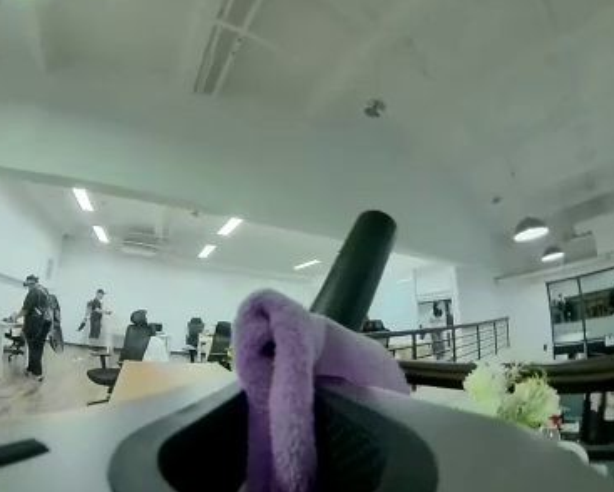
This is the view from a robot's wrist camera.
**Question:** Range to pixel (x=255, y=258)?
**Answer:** Its depth is about 19.1 ft.

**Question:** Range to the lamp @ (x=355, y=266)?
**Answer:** Its depth is about 0.7 ft.

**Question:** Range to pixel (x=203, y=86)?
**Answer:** Its depth is about 6.8 ft.

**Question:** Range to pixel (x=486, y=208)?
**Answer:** Its depth is about 13.6 ft.

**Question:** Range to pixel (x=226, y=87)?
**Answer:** Its depth is about 7.6 ft.

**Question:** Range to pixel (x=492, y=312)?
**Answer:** Its depth is about 16.8 ft.

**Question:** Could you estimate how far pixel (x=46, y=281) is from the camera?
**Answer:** I'd say 11.8 ft.

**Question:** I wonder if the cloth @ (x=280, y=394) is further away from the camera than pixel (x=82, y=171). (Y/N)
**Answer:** N

